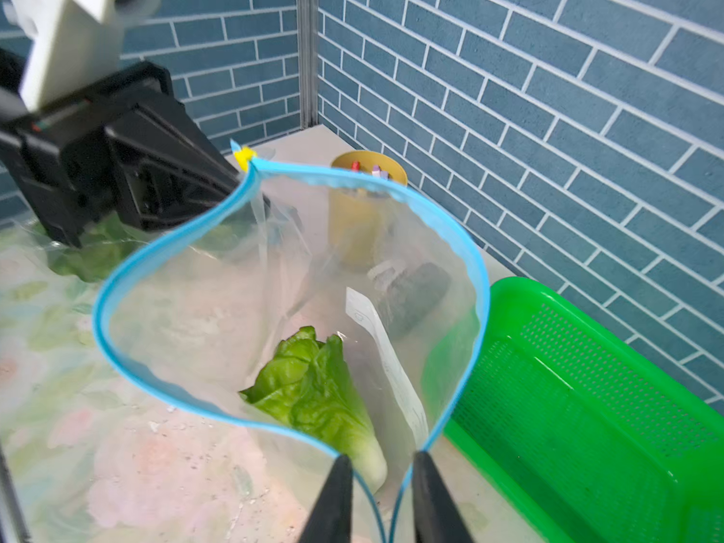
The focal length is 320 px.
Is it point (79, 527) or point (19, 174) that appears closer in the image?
point (19, 174)

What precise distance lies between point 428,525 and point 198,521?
38.2cm

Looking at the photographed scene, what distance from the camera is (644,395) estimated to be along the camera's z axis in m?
0.409

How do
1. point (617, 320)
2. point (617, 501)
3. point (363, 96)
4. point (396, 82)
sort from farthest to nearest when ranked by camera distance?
point (363, 96) > point (396, 82) > point (617, 320) > point (617, 501)

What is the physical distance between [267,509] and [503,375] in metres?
0.359

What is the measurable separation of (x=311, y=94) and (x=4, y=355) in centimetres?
73.2

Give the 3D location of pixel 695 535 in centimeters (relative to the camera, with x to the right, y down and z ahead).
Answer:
(40.1, 29.5, 36.2)

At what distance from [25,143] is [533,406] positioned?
55.6 centimetres

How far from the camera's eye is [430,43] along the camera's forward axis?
22.20 inches

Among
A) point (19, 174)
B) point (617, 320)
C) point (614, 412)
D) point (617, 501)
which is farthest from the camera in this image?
point (617, 320)

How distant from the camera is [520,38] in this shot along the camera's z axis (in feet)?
1.523

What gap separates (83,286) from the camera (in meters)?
0.481

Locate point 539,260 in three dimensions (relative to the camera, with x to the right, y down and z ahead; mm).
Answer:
(327, -18, 581)

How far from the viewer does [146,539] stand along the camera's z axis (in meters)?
0.325

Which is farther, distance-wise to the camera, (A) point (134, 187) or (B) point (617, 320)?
(B) point (617, 320)

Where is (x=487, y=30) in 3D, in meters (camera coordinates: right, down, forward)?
(0.191, -0.338, 0.491)

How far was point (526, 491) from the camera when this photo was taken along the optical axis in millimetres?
391

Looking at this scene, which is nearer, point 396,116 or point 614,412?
point 614,412

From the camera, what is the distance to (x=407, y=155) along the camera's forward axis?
709 millimetres

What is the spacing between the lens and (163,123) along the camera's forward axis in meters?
0.170

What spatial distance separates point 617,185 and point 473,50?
0.291 meters

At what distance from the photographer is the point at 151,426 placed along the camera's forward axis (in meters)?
0.385

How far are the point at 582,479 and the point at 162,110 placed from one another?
56.8cm
